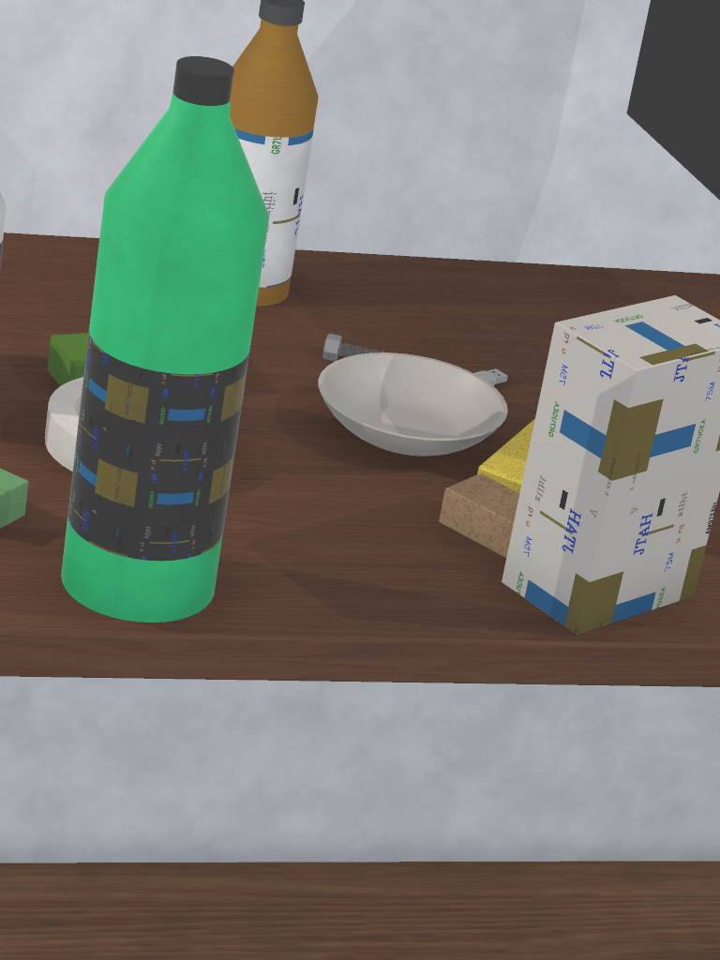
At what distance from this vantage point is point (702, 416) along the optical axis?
4.899 ft

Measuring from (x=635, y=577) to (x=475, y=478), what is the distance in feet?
0.457

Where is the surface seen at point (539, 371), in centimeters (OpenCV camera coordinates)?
(12.6, -7.6, 182.7)

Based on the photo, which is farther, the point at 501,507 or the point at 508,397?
the point at 508,397

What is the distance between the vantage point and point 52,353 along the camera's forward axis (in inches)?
66.96

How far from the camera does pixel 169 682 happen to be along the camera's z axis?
228.4 cm

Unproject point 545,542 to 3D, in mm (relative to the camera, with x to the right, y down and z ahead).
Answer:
(108, 36, 1516)

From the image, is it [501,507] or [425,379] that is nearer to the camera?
[501,507]

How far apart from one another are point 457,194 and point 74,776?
62.9 cm

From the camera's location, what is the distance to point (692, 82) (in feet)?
6.216

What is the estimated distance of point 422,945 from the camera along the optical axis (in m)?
2.329

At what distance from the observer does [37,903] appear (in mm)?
2298

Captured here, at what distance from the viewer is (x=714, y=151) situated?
1865mm

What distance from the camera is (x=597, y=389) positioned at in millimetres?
1458

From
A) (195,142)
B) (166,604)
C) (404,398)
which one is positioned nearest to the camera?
(195,142)

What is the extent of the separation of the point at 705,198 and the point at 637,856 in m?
0.681

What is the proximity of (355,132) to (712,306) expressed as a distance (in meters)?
0.319
